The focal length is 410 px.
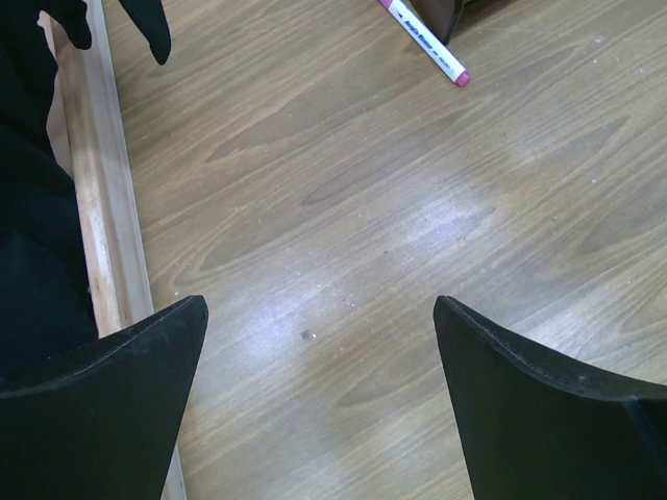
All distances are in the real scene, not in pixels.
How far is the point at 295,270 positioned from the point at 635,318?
0.859 ft

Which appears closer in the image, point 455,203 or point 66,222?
point 66,222

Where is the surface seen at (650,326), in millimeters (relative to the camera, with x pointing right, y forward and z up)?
(238, 305, -54)

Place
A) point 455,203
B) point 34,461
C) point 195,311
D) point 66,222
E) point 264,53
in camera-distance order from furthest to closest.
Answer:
1. point 264,53
2. point 455,203
3. point 66,222
4. point 195,311
5. point 34,461

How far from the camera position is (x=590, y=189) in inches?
12.64

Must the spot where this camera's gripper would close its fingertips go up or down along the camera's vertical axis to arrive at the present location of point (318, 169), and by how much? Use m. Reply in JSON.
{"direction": "up", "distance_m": 0.088}

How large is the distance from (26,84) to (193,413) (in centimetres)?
23.9

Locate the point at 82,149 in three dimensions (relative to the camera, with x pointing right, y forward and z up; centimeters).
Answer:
(-17.9, 28.5, 7.4)

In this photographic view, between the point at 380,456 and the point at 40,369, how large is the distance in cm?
26.7

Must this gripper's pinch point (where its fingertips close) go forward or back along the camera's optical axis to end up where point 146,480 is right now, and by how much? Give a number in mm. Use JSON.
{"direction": "back", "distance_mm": 44}

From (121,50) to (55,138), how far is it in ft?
0.369

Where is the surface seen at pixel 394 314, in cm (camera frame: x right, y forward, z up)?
(4.5, 31.3, -4.5)

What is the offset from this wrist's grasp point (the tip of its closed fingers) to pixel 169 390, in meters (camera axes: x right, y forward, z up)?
(-0.042, -0.030, -0.021)

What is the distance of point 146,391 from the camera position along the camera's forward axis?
105 mm

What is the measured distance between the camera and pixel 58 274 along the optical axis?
0.257 meters

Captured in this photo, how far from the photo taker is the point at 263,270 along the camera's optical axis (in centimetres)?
32.2

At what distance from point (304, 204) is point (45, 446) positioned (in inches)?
10.62

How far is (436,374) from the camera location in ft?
1.004

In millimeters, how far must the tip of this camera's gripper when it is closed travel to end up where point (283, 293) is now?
173

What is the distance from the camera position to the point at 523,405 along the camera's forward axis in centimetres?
8.2

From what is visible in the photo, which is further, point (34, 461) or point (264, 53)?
point (264, 53)

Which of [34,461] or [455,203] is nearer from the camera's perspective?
[34,461]

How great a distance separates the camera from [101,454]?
0.085 m

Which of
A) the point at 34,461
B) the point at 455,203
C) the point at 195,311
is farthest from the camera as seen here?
the point at 455,203

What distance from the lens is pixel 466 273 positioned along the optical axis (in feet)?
1.035

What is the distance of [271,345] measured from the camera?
31.3 centimetres

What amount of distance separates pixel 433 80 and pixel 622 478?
33.4 centimetres
